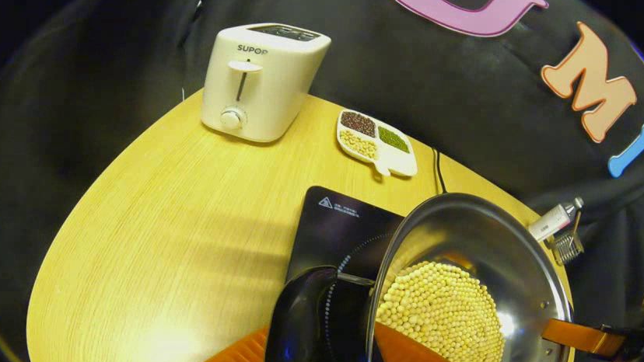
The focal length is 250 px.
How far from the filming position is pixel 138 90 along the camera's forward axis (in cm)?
38.6

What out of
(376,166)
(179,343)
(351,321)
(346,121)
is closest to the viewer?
(351,321)

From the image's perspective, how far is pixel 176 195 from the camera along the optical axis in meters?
0.24

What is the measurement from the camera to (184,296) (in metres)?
0.17

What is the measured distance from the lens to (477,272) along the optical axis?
0.22 metres

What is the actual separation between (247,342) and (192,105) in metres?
0.40

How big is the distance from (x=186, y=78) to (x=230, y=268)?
0.51m

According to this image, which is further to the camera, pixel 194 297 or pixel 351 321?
pixel 194 297

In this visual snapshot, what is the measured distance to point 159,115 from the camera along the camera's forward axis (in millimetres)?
485

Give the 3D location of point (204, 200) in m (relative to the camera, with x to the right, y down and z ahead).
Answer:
(-0.128, 0.020, 0.251)

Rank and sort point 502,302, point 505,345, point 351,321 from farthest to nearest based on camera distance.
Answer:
point 502,302 → point 505,345 → point 351,321

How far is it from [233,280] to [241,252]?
3.3 cm

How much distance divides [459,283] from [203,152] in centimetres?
35.2

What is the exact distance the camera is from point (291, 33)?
0.35 meters

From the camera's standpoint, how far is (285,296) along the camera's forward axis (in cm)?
10.4

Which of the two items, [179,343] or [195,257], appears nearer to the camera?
[179,343]

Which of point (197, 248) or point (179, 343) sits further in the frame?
point (197, 248)

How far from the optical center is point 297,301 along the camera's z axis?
101 mm

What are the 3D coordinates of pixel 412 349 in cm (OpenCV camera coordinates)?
(4.1, 8.4, 8.1)

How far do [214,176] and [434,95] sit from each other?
1.544ft

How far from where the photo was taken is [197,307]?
169 millimetres

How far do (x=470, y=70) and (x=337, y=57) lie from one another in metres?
0.28

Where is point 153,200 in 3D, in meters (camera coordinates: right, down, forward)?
(-0.182, 0.017, 0.225)
